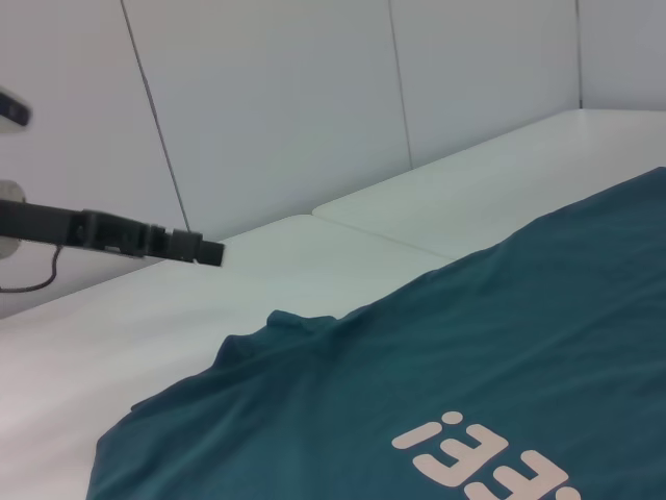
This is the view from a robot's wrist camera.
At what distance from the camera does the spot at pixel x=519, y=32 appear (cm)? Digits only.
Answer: 109.7
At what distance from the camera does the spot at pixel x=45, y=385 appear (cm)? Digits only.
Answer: 57.9
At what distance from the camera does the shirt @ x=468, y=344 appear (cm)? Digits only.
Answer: 48.9
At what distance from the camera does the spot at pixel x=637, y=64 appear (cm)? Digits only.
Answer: 107.0
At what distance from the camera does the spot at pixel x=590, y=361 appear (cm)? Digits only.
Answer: 43.7
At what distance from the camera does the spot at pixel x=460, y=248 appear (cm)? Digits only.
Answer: 68.3
